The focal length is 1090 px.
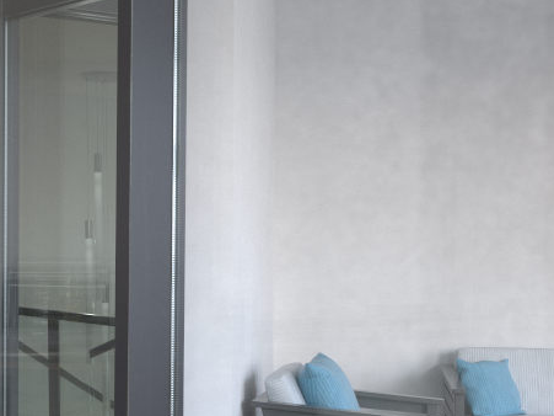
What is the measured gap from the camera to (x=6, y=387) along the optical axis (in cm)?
328

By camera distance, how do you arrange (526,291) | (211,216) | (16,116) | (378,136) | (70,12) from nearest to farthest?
(526,291), (378,136), (211,216), (70,12), (16,116)

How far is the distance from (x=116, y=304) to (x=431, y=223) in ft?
2.93

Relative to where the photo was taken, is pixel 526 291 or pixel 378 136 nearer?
pixel 526 291

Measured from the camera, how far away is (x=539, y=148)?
187 cm

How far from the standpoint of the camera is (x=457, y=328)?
77.7 inches

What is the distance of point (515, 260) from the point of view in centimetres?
189

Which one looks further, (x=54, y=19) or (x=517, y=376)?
(x=54, y=19)

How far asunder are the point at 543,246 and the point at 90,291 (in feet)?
4.72

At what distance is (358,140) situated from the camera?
7.17 feet

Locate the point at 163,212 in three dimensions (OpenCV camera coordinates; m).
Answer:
(-0.27, 0.01, 2.63)

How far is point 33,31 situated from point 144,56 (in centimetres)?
75

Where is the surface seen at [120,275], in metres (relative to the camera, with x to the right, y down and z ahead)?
(-0.37, 0.16, 2.58)

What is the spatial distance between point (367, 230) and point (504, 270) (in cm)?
33

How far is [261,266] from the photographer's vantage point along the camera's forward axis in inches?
94.1

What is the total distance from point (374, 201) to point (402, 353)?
0.30 m

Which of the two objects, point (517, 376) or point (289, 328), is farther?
point (289, 328)

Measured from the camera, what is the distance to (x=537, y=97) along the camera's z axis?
188cm

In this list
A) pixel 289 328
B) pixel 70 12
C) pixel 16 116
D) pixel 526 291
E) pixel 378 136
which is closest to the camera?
pixel 526 291

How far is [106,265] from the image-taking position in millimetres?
2867

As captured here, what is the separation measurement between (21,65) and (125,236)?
95 centimetres

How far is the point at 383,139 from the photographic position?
2135 millimetres

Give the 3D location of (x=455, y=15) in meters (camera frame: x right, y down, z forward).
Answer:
(0.31, -0.34, 2.02)
